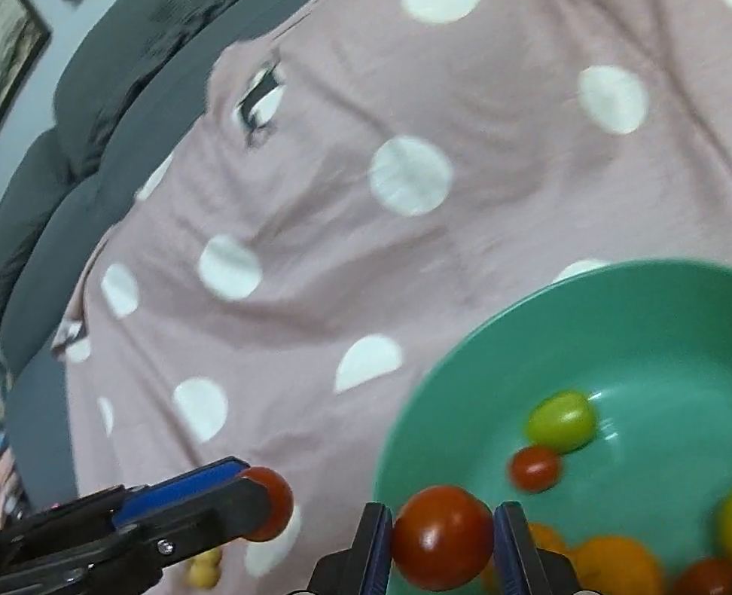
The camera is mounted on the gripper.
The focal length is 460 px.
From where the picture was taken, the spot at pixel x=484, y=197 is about 390 millimeters away.
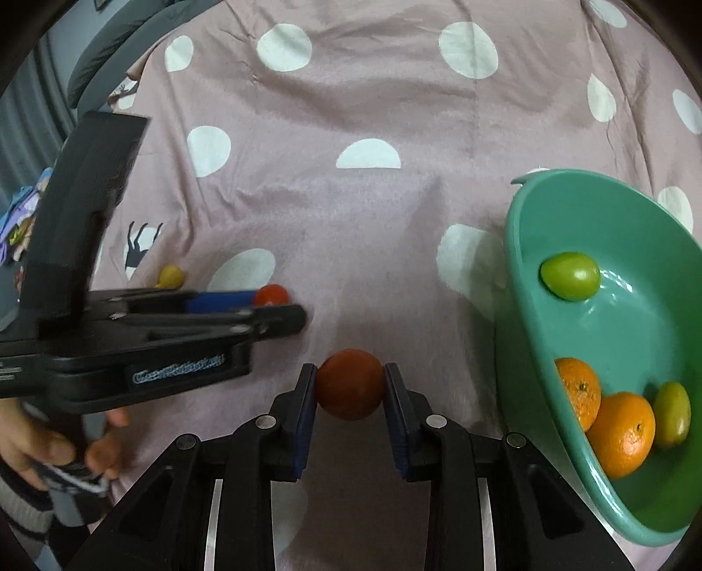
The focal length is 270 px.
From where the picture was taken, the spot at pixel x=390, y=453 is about 106 millimeters away.
